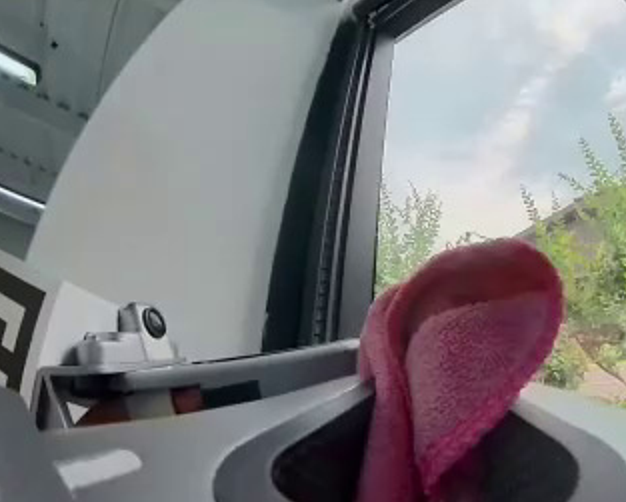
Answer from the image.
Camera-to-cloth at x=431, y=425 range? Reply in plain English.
Roughly 71 millimeters.

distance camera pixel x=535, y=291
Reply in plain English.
65 millimeters from the camera.

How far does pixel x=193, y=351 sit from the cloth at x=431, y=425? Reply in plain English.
274 millimeters or so.

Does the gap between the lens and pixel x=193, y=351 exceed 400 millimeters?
No.

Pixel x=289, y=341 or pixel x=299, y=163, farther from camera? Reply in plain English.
My answer is pixel x=299, y=163.

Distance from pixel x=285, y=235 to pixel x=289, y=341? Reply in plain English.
~122 millimeters

